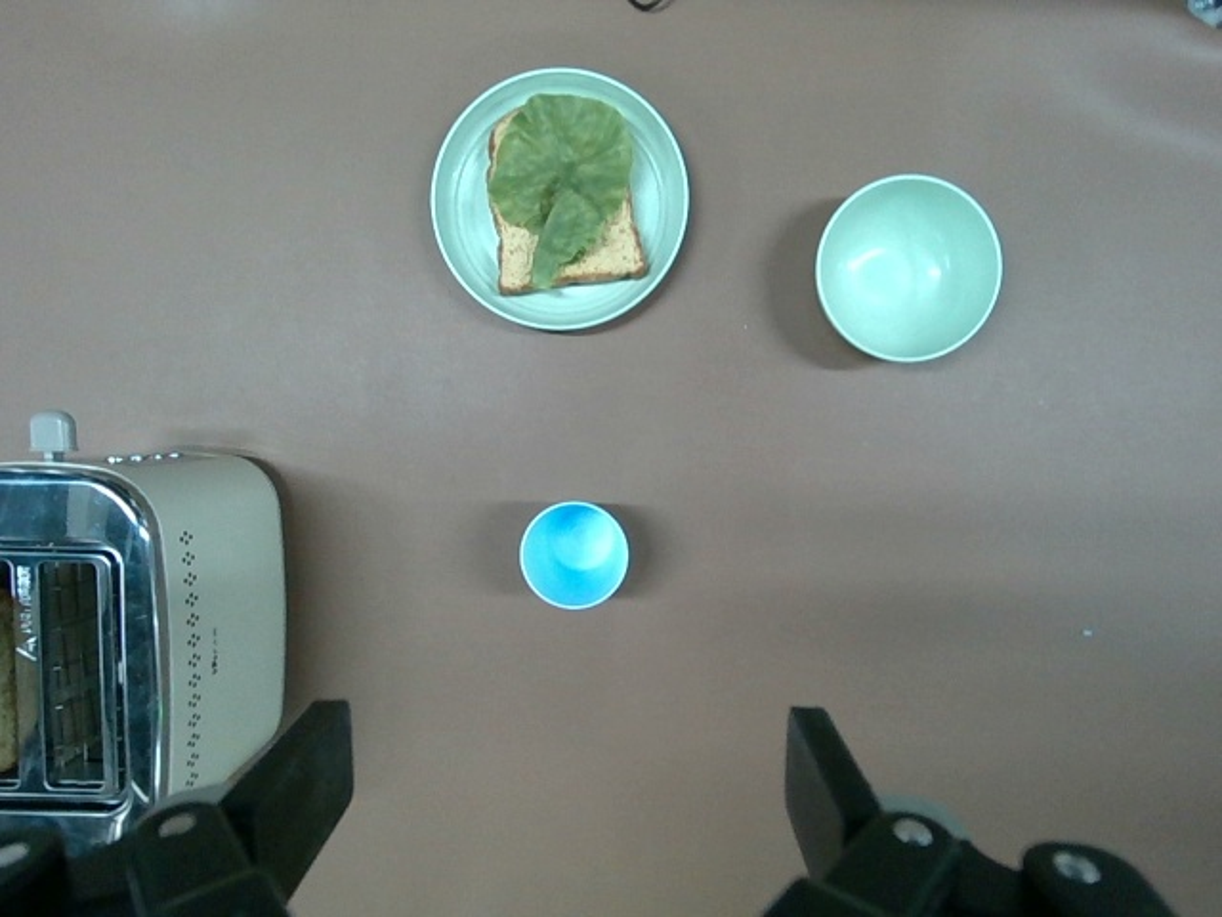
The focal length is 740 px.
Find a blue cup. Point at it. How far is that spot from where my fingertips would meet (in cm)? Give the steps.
Where the fingertips would meet: pixel (570, 746), depth ~ 16.4 cm
Blue cup: pixel (573, 556), depth ~ 59.1 cm
Ahead = object depth - fingertip depth = 59.1 - 16.4 = 42.7 cm
Right of the fingertips ~ -2.4 cm
Down from the fingertips ~ 1.0 cm
Total distance = sqrt(ahead**2 + right**2 + down**2) = sqrt(42.7**2 + (-2.4)**2 + 1.0**2) = 42.8 cm
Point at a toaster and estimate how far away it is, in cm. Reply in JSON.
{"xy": [144, 629], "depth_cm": 43.3}
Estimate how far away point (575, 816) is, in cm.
62.1
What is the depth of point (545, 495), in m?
0.605
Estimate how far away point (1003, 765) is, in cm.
60.9
